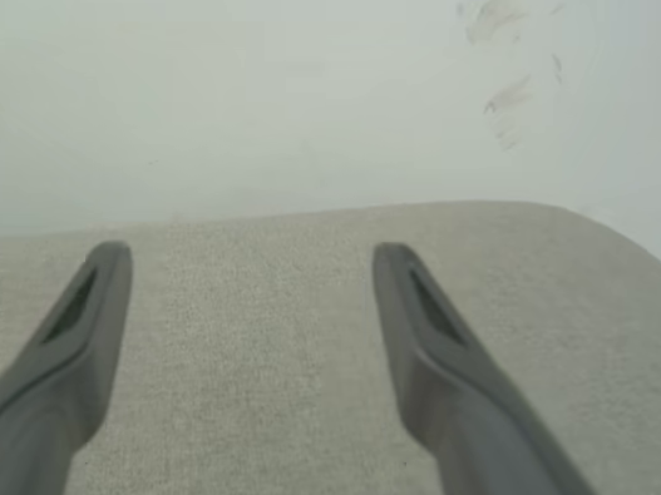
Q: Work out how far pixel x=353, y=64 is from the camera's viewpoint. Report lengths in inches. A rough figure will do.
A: The z-distance from the camera to pixel x=353, y=64 is 24 inches.
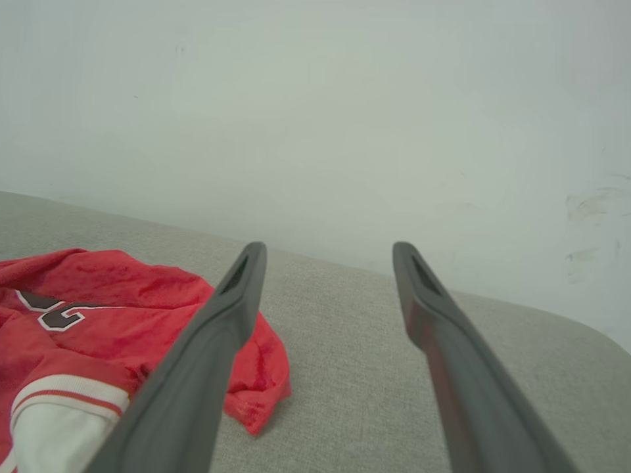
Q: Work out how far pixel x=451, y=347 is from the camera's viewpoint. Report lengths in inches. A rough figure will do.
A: The z-distance from the camera to pixel x=451, y=347 is 3 inches.
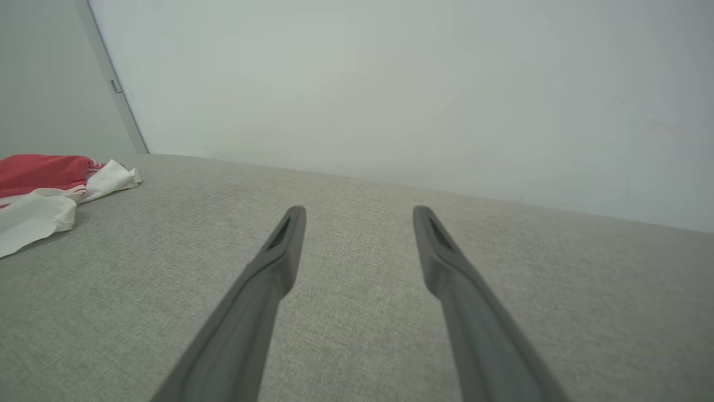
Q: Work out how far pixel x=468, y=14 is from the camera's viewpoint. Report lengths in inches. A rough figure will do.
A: The z-distance from the camera to pixel x=468, y=14 is 16 inches.
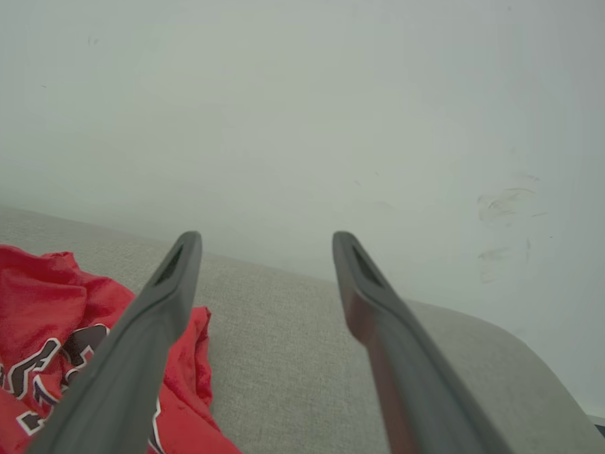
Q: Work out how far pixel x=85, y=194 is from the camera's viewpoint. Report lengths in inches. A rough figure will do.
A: The z-distance from the camera to pixel x=85, y=194 is 25 inches.
